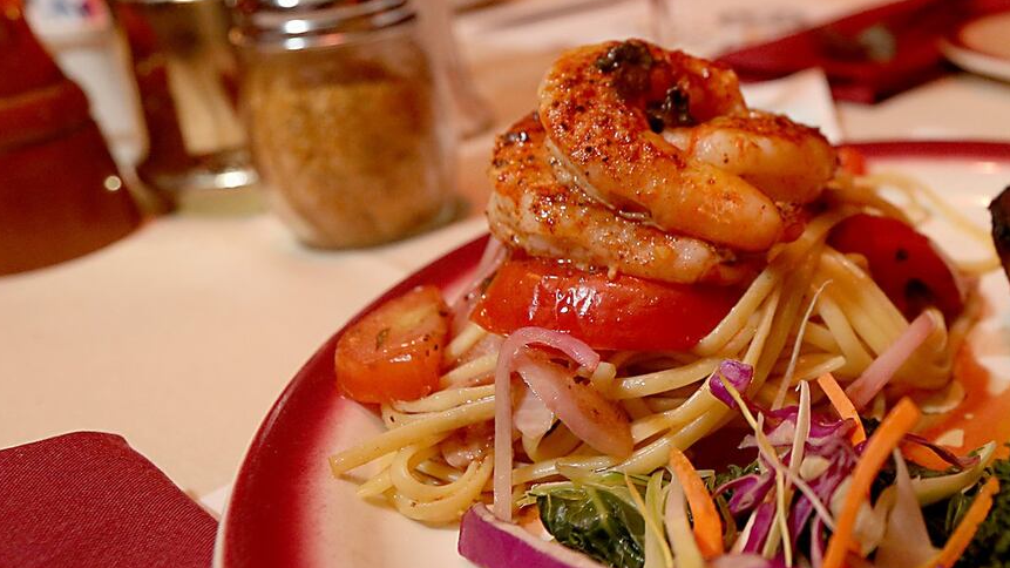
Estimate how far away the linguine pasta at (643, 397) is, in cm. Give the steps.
Edges: (367, 498), (942, 308)
True size ≈ 17.2 cm
Size in the image = √((942 − 367)² + (498 − 308)²) = 606 px
Focal length ≈ 1340 px
Distance from the camera = focal length × true size ÷ size in the image = 1340 × 17.2 ÷ 606 = 38.0 cm
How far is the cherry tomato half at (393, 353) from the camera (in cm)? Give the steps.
Edges: (412, 289), (412, 400)
True size ≈ 3.1 cm
Size in the image = 400 − 289 = 111 px
Distance from the camera = focal length × true size ÷ size in the image = 1340 × 3.1 ÷ 111 = 37.4 cm
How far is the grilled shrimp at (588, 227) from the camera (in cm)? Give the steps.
Edges: (501, 134), (739, 285)
True size ≈ 7.7 cm
Size in the image = √((739 − 501)² + (285 − 134)²) = 282 px
Distance from the camera = focal length × true size ÷ size in the image = 1340 × 7.7 ÷ 282 = 36.6 cm
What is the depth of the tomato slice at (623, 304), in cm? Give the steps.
Edges: (483, 290), (715, 326)
True size ≈ 6.4 cm
Size in the image = √((715 − 483)² + (326 − 290)²) = 235 px
Distance from the camera = focal length × true size ÷ size in the image = 1340 × 6.4 ÷ 235 = 36.5 cm
